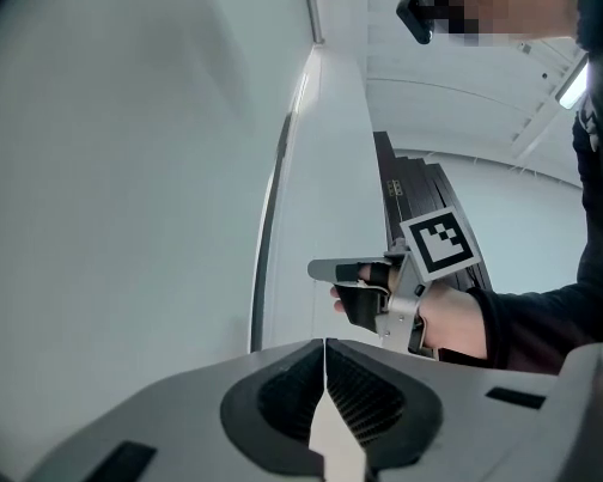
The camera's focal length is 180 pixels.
- In this image, which is closer: the spot at pixel [326, 164] or the spot at pixel [470, 239]?
a: the spot at pixel [470, 239] b: the spot at pixel [326, 164]
- a: the spot at pixel [470, 239]
- Tell me the distance between the spot at pixel [297, 103] and the spot at pixel [430, 335].
a: 41.4 cm b: 73.6 cm
- b: 73.6 cm
- what is distance of the spot at pixel [461, 384] to the camera
a: 3.8 cm b: 6.6 cm
- a: 3.8 cm
- How far away does the spot at pixel [430, 335] sit from the point where this was shot?
a: 29.4 cm b: 13.5 cm
- b: 13.5 cm
- Depth of the spot at pixel [371, 300] from the viewer?
a: 19.8 cm b: 13.6 cm
- a: 19.8 cm
